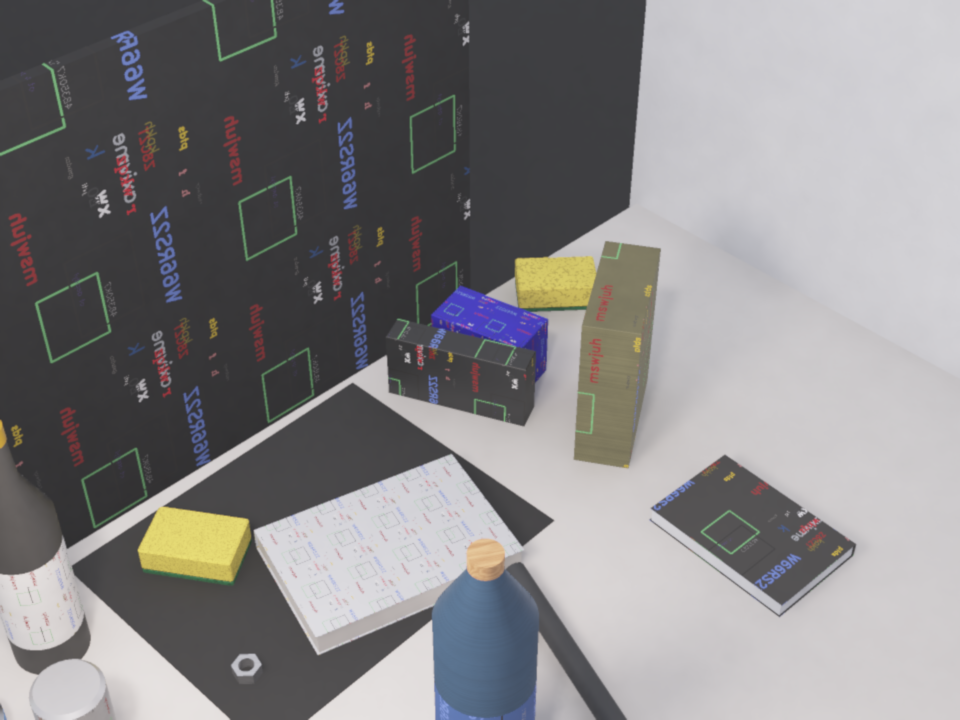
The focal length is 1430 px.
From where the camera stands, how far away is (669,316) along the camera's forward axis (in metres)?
1.83

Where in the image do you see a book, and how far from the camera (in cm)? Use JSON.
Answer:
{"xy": [379, 551], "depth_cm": 149.1}

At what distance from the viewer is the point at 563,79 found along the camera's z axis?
3532 millimetres

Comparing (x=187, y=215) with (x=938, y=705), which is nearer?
(x=938, y=705)

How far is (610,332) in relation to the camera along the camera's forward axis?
1.50 meters

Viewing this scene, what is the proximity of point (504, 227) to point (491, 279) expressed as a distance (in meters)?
0.18

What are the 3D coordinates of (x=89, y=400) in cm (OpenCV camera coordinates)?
(-53.4, 5.5, 195.5)

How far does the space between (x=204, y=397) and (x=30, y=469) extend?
0.935 feet

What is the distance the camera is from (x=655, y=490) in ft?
5.24

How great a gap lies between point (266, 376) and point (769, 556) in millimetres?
957

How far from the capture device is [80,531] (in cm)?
206.6

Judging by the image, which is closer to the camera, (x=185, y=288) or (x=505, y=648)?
(x=505, y=648)

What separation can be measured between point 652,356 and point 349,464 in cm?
40.9

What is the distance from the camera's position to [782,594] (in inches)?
57.50

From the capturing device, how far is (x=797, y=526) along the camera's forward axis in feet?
5.02

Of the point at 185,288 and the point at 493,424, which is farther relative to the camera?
the point at 185,288

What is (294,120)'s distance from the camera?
6.486 feet

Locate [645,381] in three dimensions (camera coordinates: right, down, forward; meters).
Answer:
(0.196, 0.026, 1.696)

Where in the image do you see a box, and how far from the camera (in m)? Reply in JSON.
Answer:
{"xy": [615, 353], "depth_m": 1.517}
